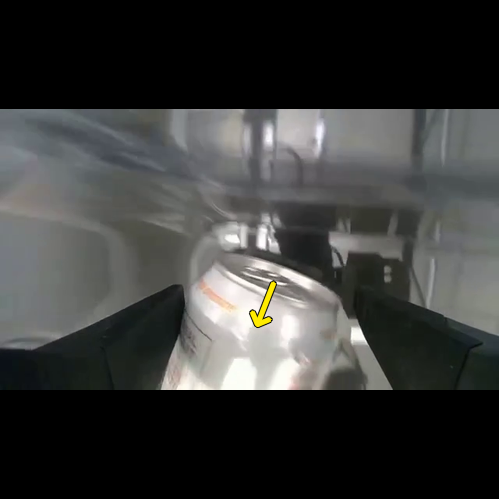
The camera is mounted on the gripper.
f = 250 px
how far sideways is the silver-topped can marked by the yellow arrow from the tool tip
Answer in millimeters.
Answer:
Left: 8 mm.
